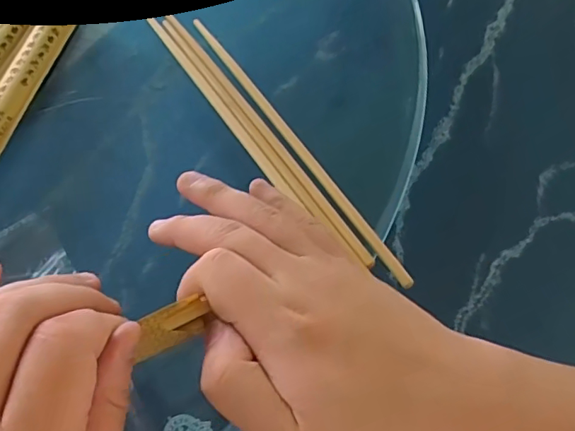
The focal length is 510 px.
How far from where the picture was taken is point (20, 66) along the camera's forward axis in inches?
13.85

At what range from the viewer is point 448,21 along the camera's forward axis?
0.50 m

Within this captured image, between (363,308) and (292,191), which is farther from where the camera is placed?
(292,191)

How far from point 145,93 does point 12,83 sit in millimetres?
90

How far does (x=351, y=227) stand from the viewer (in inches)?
12.36

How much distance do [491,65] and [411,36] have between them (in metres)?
0.09

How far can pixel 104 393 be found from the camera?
0.594 feet

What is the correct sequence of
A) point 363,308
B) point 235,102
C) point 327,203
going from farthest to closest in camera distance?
point 235,102
point 327,203
point 363,308

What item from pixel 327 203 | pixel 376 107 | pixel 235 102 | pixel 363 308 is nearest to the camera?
pixel 363 308

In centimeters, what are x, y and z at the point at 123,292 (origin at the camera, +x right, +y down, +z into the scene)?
(-10.2, 4.8, 31.9)

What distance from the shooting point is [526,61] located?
0.48m

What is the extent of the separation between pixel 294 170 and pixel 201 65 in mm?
114

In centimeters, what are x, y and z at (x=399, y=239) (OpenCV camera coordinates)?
(7.9, 1.7, 36.2)

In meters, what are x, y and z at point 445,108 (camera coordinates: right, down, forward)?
(0.133, -0.090, 0.432)

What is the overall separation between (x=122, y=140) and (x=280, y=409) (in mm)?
248

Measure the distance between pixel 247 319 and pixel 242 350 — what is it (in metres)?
0.01

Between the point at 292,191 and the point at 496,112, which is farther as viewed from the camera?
the point at 496,112

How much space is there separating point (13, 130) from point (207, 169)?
12.8cm

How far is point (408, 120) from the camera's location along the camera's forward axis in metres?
0.38

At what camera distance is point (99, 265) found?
322 mm

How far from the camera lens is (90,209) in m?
0.34

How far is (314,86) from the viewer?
1.390 ft
